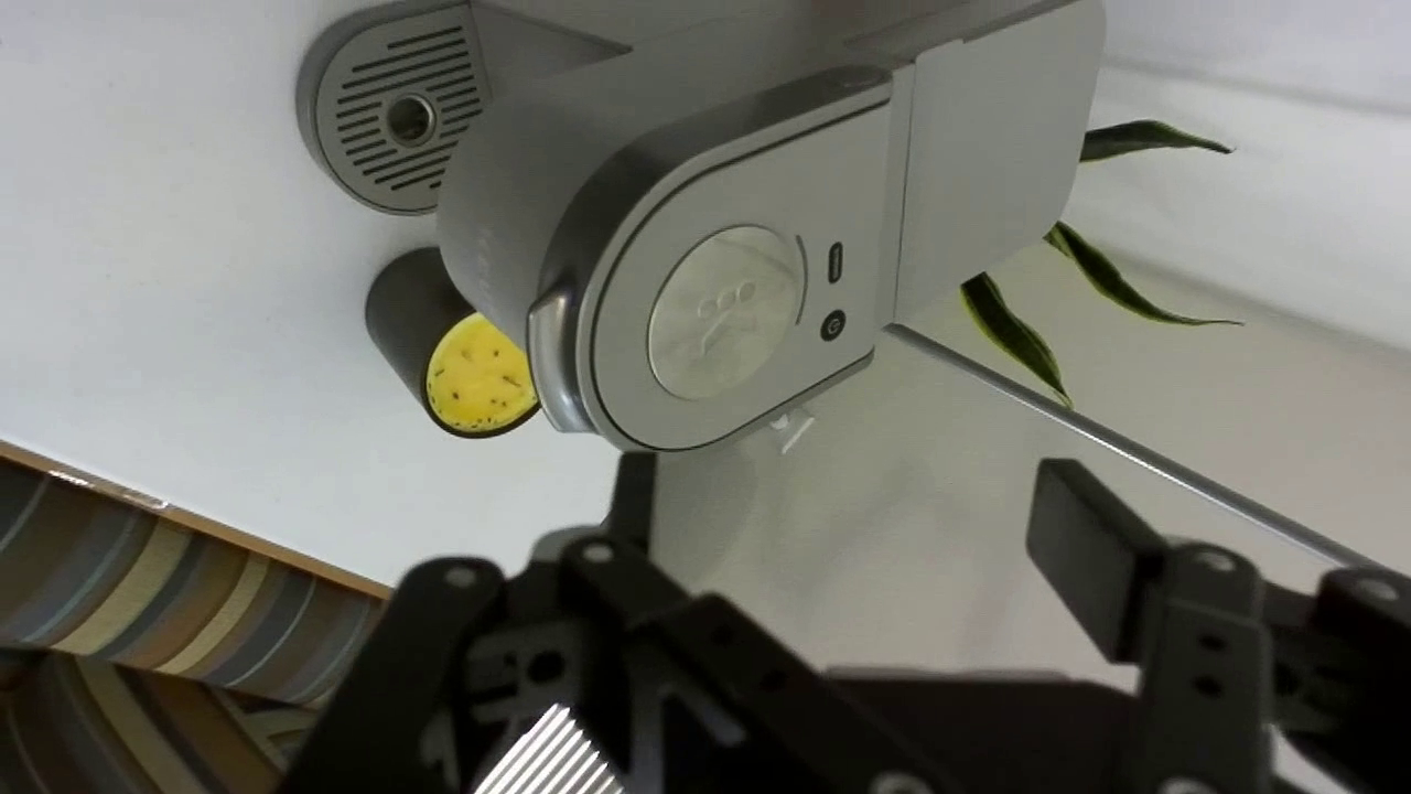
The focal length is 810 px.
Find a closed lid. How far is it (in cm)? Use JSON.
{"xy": [728, 299], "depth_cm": 26.3}
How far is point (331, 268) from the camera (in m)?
0.492
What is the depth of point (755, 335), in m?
0.282
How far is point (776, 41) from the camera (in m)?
0.314
